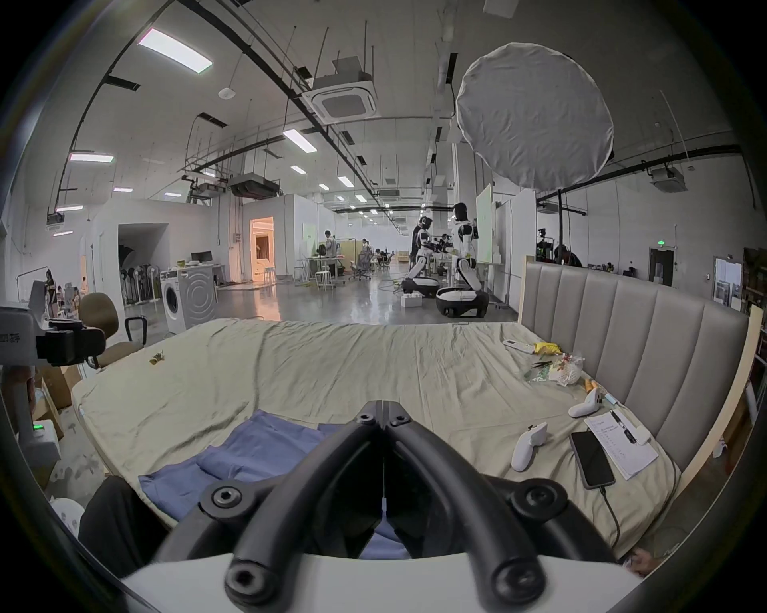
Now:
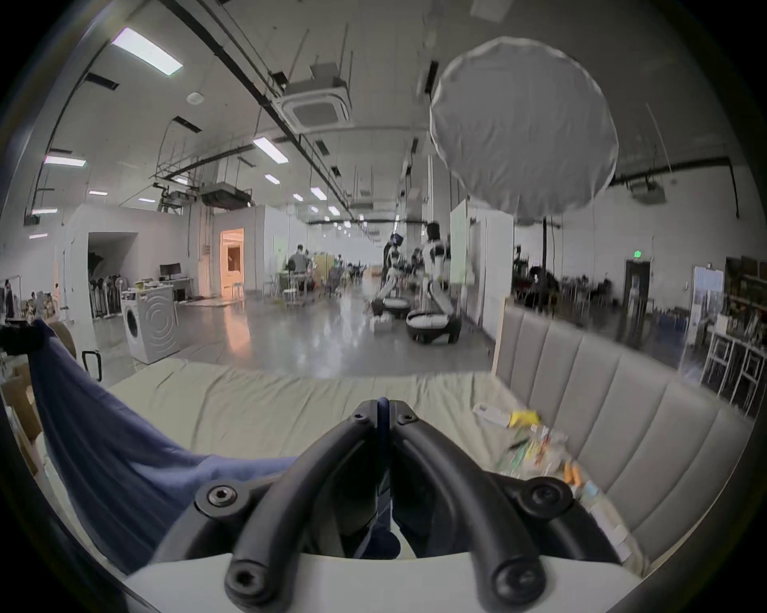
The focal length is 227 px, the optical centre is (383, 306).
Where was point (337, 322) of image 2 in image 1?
[365, 305]
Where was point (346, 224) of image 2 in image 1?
[373, 212]
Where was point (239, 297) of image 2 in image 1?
[271, 280]
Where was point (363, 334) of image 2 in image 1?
[394, 310]
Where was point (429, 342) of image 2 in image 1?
[458, 316]
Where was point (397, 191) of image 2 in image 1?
[423, 179]
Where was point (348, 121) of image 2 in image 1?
[375, 112]
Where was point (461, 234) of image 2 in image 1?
[487, 216]
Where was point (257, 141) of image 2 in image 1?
[286, 133]
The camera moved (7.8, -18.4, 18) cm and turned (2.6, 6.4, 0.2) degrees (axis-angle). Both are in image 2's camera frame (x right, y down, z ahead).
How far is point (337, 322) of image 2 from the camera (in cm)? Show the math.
In image 1: (365, 305)
Lens distortion: small
With the camera's turn undone = (365, 305) rotated by (-2.6, -6.4, -0.2) degrees = (339, 315)
Disparity in y = 315 - 322 = -7 px, too small to triangulate
Estimated depth ≈ 394.0 cm
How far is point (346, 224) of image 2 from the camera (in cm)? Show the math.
In image 1: (373, 212)
Lens distortion: small
With the camera's turn undone = (373, 212) rotated by (-2.6, -6.4, -0.2) degrees = (347, 223)
Disparity in x = 347 - 346 = 1 px, too small to triangulate
Estimated depth ≈ 738.5 cm
